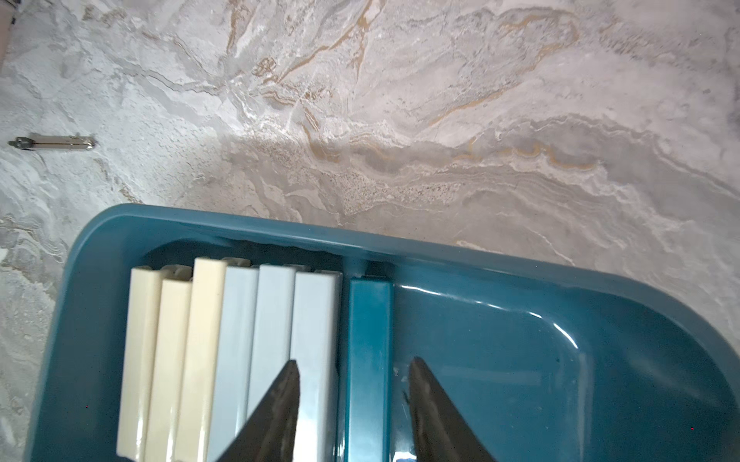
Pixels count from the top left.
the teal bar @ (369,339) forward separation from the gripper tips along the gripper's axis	4.8 cm.
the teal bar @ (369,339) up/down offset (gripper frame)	Down by 3.7 cm.
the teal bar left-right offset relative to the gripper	Right by 0.7 cm.
